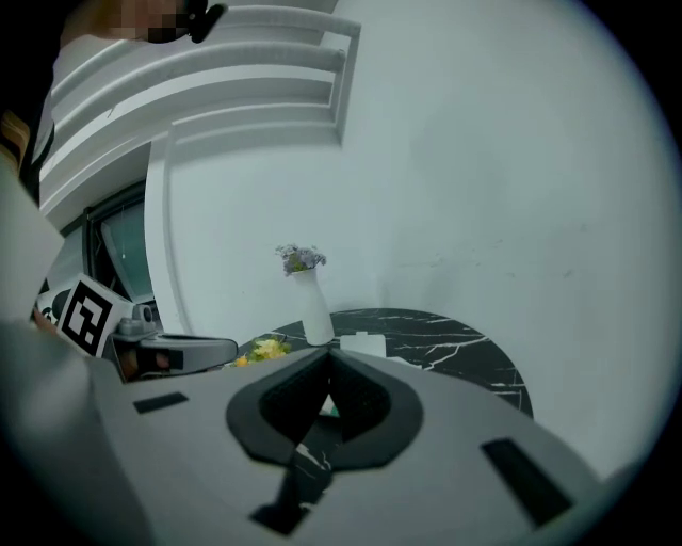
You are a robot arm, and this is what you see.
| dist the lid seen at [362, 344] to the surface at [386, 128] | 28.4 inches |
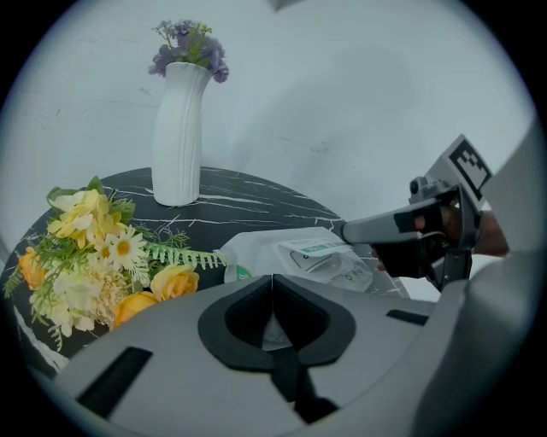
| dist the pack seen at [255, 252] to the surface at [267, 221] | 5.5 inches |
